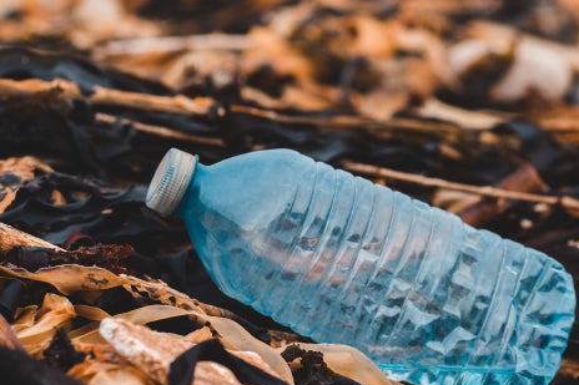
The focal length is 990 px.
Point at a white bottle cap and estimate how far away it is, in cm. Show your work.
Pixel: (171, 181)
Opposite edges: (156, 211), (185, 152)
Apparent span = sqrt((185 - 156)^2 + (211 - 152)^2) = 66 px
True span ≈ 2.8 cm
Depth = focal length * true span / apparent span = 990 * 2.8 / 66 = 42.0 cm
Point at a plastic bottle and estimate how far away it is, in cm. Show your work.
Pixel: (374, 273)
Opposite edges: (154, 176), (558, 355)
Apparent span = sqrt((558 - 154)^2 + (355 - 176)^2) = 442 px
True span ≈ 20.8 cm
Depth = focal length * true span / apparent span = 990 * 20.8 / 442 = 46.6 cm
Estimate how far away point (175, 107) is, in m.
0.58
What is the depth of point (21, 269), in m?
0.41
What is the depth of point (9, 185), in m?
0.48
